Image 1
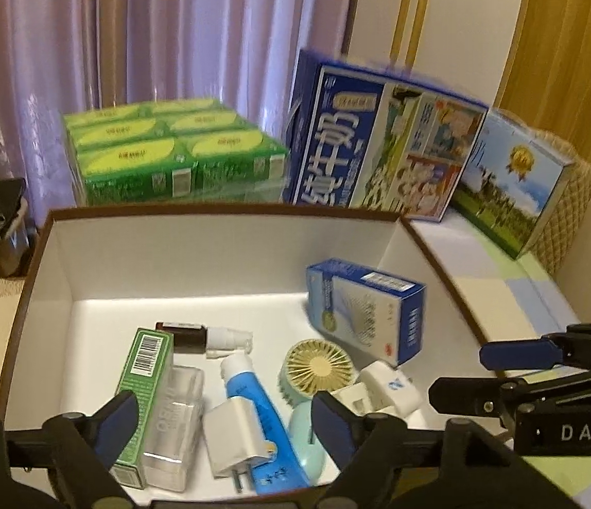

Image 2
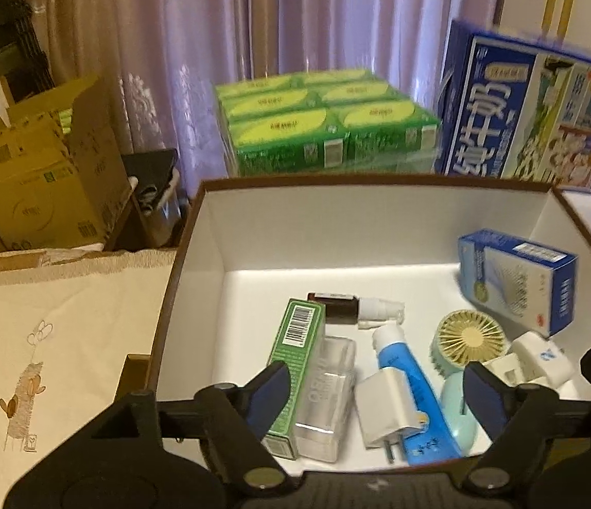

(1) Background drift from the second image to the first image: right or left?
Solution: Left.
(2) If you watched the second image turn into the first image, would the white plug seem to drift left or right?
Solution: Left.
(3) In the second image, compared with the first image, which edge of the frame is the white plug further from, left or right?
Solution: Left.
